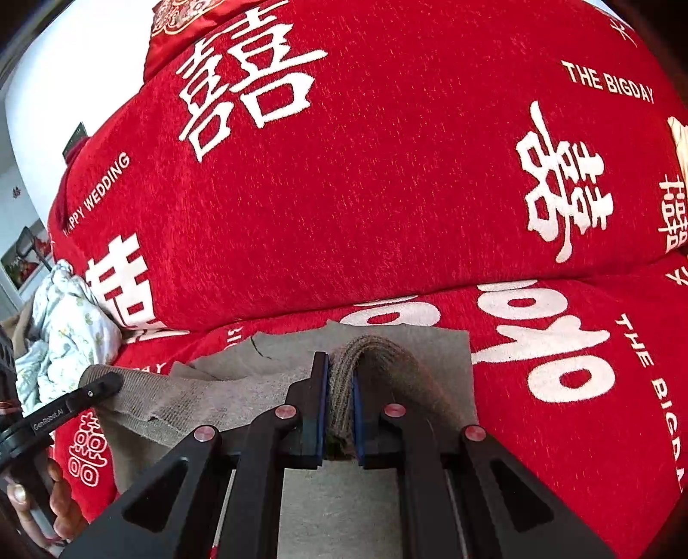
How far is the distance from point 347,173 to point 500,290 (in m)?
0.260

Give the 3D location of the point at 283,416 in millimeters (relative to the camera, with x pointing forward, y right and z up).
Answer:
(76, -17, -39)

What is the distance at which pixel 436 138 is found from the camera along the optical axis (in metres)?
0.242

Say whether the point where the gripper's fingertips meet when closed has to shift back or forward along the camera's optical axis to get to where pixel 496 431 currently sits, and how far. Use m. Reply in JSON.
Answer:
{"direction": "forward", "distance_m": 0.053}

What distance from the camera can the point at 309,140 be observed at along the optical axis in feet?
0.892

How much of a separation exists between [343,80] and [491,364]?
14.16 inches

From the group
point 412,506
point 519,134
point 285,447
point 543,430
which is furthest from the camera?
point 519,134

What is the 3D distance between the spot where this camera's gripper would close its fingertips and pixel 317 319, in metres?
0.277

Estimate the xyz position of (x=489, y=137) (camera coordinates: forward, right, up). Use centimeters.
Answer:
(22.7, 17.4, 17.8)

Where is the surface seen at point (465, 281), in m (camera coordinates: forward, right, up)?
(0.329, 0.173, 0.017)

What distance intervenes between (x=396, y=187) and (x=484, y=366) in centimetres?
21.8

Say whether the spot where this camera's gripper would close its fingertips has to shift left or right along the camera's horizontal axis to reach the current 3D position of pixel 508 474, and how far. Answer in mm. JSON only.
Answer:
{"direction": "right", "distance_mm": 45}

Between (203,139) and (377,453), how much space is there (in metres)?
0.409

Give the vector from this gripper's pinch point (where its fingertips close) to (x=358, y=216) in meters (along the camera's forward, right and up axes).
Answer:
(0.167, 0.023, 0.125)

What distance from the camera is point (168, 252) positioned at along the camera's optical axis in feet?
1.334

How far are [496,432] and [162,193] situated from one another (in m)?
0.570

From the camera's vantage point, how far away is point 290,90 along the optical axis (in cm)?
24.9

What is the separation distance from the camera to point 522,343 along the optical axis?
0.245 m

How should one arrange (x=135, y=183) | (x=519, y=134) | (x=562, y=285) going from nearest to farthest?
(x=519, y=134), (x=562, y=285), (x=135, y=183)

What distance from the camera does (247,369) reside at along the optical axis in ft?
1.128

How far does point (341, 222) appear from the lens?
0.996 ft

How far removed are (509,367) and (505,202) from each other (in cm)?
18.5

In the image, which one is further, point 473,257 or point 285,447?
point 473,257

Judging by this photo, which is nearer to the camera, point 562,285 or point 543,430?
point 543,430

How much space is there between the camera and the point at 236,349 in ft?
1.236

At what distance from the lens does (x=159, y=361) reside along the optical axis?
1.514 ft

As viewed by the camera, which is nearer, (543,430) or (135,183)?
(543,430)
